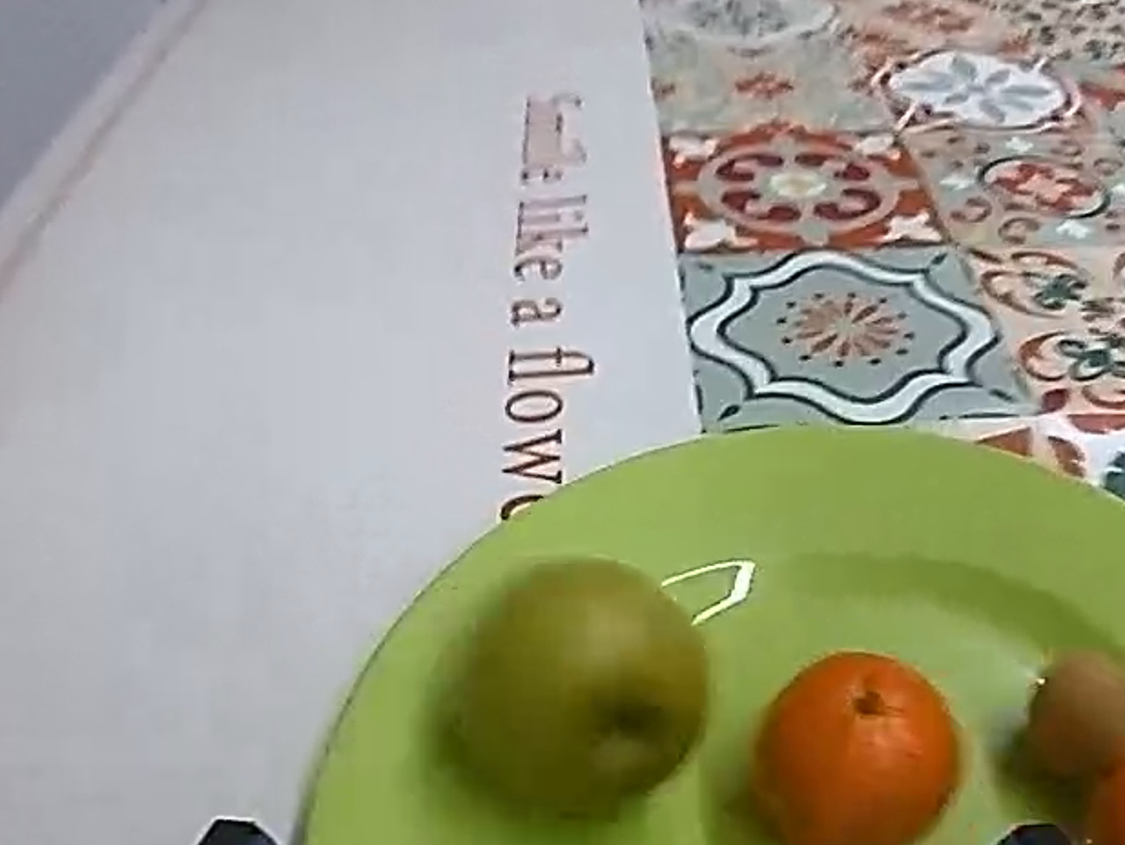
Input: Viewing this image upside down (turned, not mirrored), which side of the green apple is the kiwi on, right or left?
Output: left
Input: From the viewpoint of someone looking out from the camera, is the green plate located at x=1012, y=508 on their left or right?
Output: right
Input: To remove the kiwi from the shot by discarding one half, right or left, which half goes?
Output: right
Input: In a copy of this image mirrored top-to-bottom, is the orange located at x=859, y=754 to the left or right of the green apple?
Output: right
